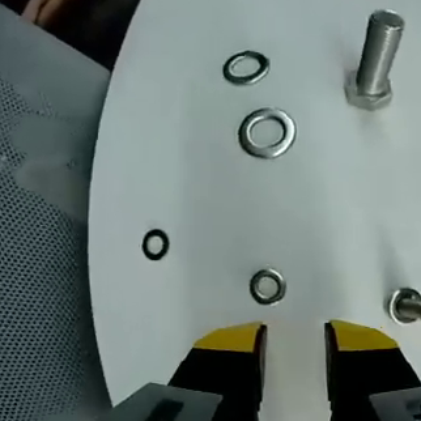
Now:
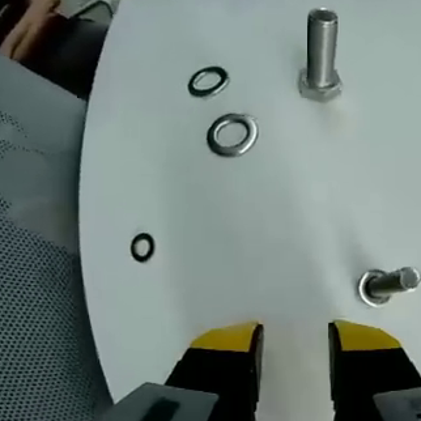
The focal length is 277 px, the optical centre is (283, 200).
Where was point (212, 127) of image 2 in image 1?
[245, 121]
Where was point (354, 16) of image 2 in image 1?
[410, 18]
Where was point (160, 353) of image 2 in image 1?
[162, 355]
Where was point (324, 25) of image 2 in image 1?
[388, 30]
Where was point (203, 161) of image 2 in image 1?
[230, 157]
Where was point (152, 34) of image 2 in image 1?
[189, 7]
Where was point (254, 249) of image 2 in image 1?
[276, 264]
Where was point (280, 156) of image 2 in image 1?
[317, 165]
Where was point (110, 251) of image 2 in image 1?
[121, 246]
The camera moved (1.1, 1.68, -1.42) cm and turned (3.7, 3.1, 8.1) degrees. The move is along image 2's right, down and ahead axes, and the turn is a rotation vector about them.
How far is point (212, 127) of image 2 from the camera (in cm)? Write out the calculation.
Same point in image 1: (245, 121)
Lens distortion: too large to triangulate
Depth by eye: about 19.3 cm
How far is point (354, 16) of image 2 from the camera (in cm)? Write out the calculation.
Same point in image 1: (410, 18)
Lens distortion: too large to triangulate
Depth by eye: about 24.2 cm
